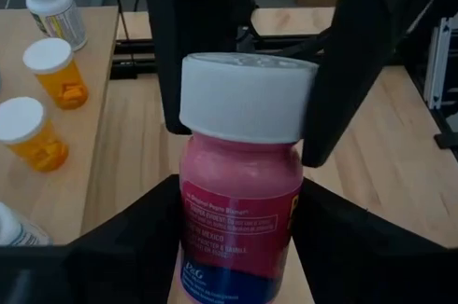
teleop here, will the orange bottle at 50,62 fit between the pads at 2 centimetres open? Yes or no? No.
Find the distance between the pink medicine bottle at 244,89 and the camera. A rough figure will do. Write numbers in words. Seven centimetres.
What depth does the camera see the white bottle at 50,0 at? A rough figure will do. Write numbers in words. Thirty-three centimetres.
